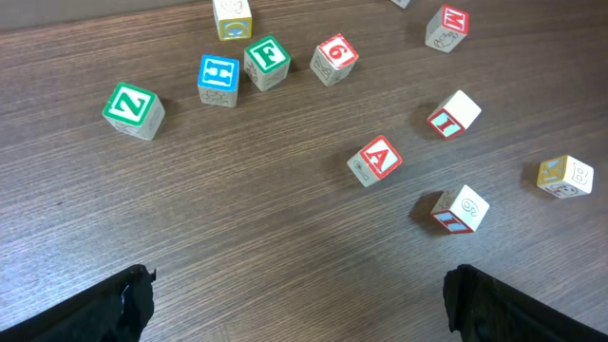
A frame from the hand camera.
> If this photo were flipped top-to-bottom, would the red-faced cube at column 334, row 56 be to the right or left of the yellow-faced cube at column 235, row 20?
right
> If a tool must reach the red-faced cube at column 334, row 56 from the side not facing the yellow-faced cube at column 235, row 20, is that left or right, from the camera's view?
right
